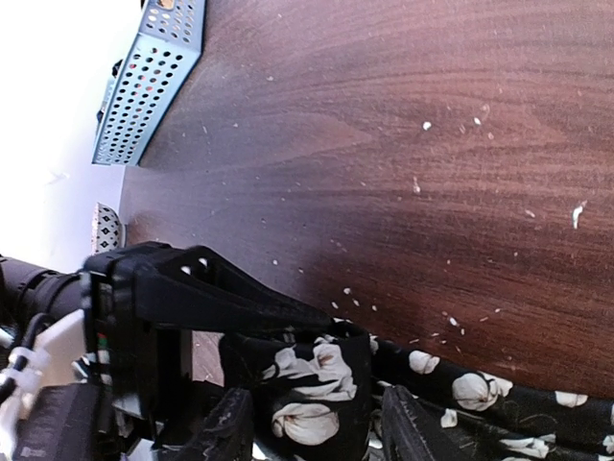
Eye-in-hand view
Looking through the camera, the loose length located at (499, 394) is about 3.4 inches away.
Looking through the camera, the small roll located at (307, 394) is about 3.5 inches away.
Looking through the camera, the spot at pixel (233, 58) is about 10.2 inches away.
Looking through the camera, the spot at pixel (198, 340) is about 9.9 inches away.
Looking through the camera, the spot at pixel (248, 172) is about 8.4 inches away.
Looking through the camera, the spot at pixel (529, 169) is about 3.5 inches away.
